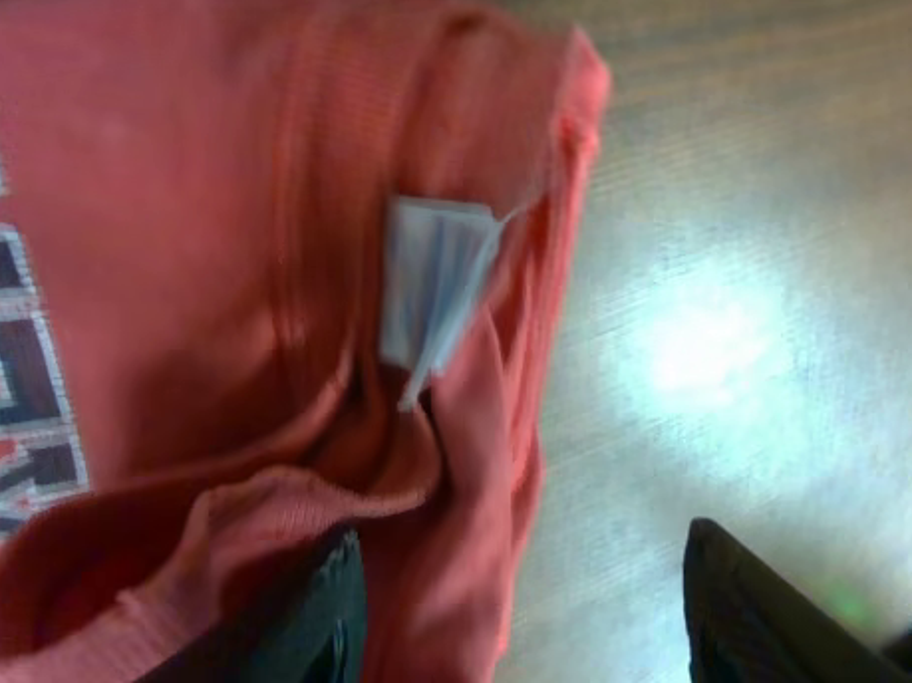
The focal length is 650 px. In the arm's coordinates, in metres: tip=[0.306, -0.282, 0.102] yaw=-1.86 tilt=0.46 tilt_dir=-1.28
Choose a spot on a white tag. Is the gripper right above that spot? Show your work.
White tag: at (440, 233)
Spot straight below the gripper: (411, 401)
Gap right in the picture ≈ 0.007 m
Gap up in the picture ≈ 0.042 m
Picture right, in the arm's axes = (cos(yaw), sin(yaw)) = (cos(-1.86), sin(-1.86)) = (-0.285, -0.958)
Picture up, in the arm's axes = (-sin(yaw), cos(yaw)) = (0.958, -0.285)
Move = gap right * picture right + gap up * picture up = 0.007 * (-0.285, -0.958) + 0.042 * (0.958, -0.285) = (0.038, -0.019) m
Goal = tip + move = (0.306, -0.282) + (0.038, -0.019) = (0.344, -0.301) m
Distance to move = sqrt(0.038^2 + (-0.019)^2) = 0.042 m
Lined up (within 0.02 m)? 0.042 >= 0.02, so no
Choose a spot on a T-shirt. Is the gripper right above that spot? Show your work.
T-shirt: at (165, 130)
Spot straight below the gripper: (411, 401)
Gap right in the picture ≈ -0.052 m
Gap up in the picture ≈ 0.066 m
Picture right, in the arm's axes = (cos(yaw), sin(yaw)) = (cos(-1.86), sin(-1.86)) = (-0.285, -0.958)
Picture up, in the arm's axes = (-sin(yaw), cos(yaw)) = (0.958, -0.285)
Move = gap right * picture right + gap up * picture up = -0.052 * (-0.285, -0.958) + 0.066 * (0.958, -0.285) = (0.078, 0.031) m
Goal = tip + move = (0.306, -0.282) + (0.078, 0.031) = (0.384, -0.251) m
Distance to move = sqrt(0.078^2 + 0.031^2) = 0.084 m
Lined up (within 0.02 m)? 0.084 >= 0.02, so no
